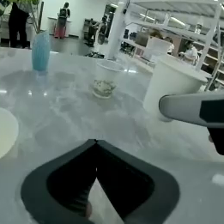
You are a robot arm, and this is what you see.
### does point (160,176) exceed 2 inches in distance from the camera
Yes

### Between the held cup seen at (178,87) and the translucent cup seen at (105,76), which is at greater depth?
The translucent cup

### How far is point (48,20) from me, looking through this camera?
~141.3 inches

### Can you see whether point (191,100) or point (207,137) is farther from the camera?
Point (207,137)

